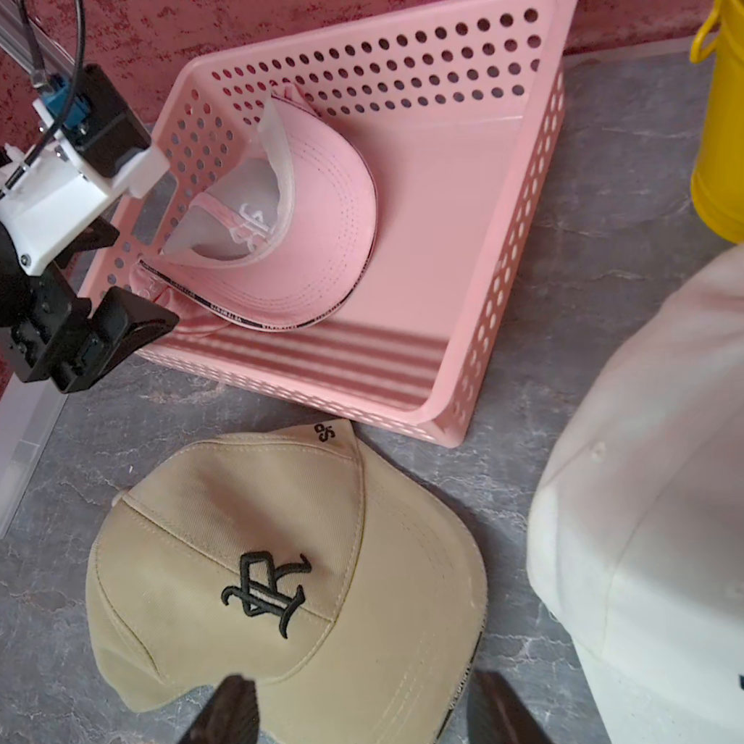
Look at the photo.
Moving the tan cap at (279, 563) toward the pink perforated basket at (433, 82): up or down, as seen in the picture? up
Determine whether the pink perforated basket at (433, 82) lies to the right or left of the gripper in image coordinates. right
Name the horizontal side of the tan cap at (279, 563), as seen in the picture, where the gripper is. right
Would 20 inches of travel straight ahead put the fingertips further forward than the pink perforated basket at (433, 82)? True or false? True.
